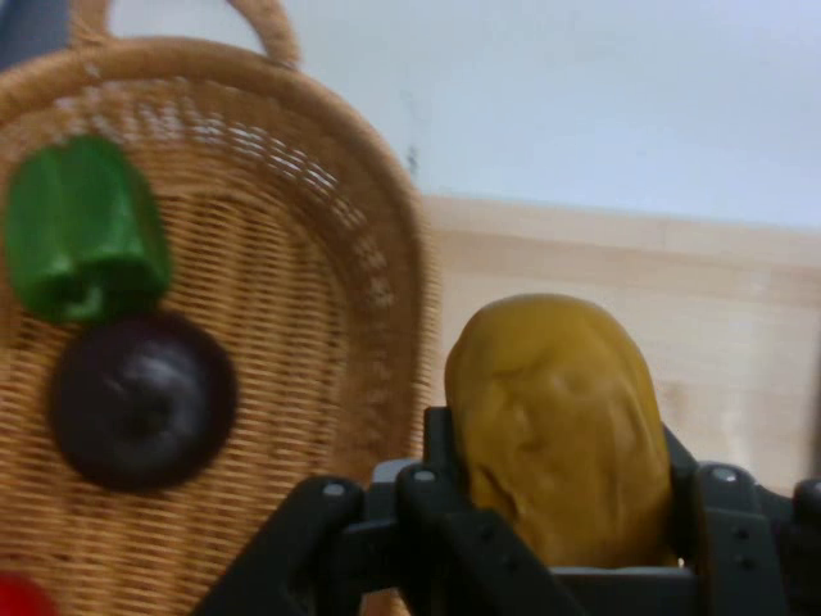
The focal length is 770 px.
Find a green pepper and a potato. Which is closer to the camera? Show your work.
Green pepper: pixel (84, 230), depth ≈ 35.0 cm
Potato: pixel (558, 424), depth ≈ 14.2 cm
Comparison: 14.2 < 35.0
Closer: potato
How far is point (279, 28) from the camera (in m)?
0.350
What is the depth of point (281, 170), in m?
0.414
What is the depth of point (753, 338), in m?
0.410
